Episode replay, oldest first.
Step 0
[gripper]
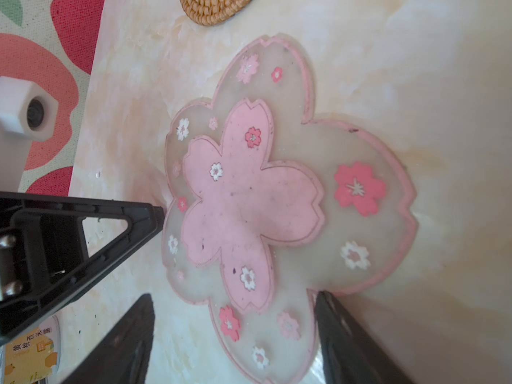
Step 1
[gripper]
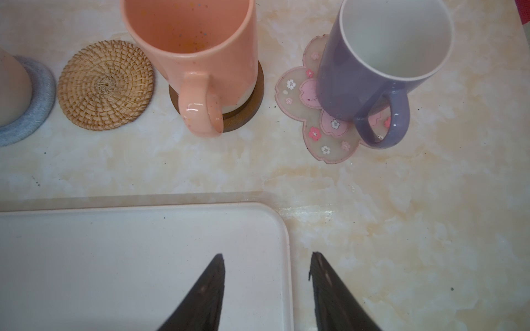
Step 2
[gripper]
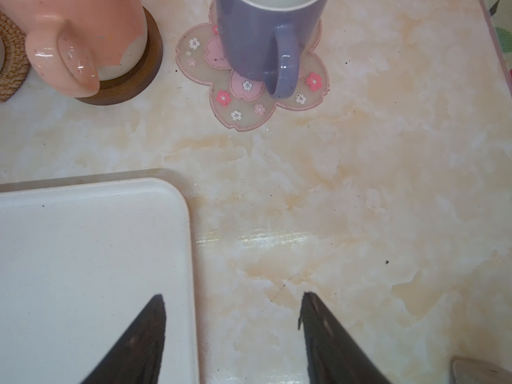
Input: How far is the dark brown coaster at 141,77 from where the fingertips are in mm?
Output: 208 millimetres, roughly.
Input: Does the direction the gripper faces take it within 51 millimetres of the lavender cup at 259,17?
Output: No.
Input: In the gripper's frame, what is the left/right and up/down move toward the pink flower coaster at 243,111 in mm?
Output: That's 10 millimetres right and 31 millimetres up.
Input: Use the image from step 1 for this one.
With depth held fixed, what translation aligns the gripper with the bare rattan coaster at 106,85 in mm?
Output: Shift 190 millimetres left and 64 millimetres up.
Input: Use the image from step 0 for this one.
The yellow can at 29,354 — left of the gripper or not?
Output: Yes.
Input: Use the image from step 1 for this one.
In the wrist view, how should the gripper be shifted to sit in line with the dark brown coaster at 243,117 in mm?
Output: Slide 26 millimetres left and 35 millimetres up.
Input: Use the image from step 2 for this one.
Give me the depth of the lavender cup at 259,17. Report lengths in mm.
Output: Depth: 160 millimetres.
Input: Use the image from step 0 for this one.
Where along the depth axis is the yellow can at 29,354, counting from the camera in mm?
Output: It's roughly 340 millimetres from the lens.
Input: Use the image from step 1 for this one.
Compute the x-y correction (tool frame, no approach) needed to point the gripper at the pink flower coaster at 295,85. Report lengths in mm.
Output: Shift 34 millimetres right and 63 millimetres up.
